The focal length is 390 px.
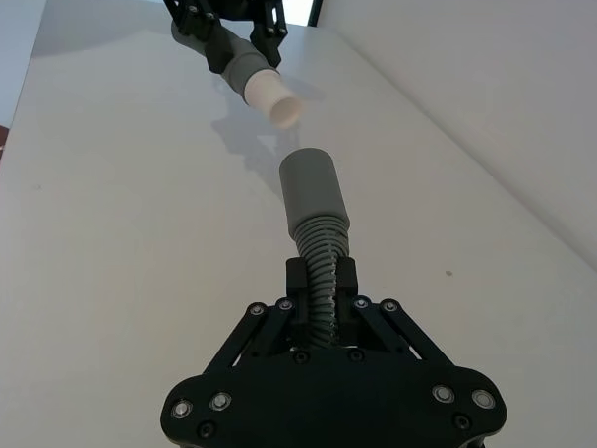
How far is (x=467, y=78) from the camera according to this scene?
526 millimetres

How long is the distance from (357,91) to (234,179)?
30.8 centimetres

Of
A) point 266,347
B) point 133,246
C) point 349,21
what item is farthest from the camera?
point 349,21

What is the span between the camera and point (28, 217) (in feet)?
1.033

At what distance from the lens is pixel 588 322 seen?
0.311 m

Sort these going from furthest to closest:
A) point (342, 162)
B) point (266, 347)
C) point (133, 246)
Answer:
point (342, 162), point (133, 246), point (266, 347)

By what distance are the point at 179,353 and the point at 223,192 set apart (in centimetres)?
16.5

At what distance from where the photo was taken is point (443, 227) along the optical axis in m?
0.373

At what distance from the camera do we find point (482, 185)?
43.9 cm

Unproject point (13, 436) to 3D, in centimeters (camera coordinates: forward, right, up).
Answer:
(19.7, -14.4, -10.8)

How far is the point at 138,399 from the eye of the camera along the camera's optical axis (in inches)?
8.71

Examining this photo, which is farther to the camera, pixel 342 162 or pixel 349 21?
pixel 349 21

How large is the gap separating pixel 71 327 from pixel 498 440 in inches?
10.92

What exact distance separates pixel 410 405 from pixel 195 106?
445 millimetres

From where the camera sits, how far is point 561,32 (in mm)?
401

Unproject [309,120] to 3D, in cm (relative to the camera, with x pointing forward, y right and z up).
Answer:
(50.5, 1.4, 13.5)

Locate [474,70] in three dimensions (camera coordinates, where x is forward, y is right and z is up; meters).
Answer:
(0.513, 0.238, 0.208)

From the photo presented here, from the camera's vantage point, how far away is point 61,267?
11.19 inches

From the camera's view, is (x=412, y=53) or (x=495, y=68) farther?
(x=412, y=53)

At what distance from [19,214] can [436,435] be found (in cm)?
34.8

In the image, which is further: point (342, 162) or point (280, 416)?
point (342, 162)

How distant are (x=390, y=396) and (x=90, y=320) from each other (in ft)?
0.726

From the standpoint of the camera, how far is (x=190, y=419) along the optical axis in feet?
0.341
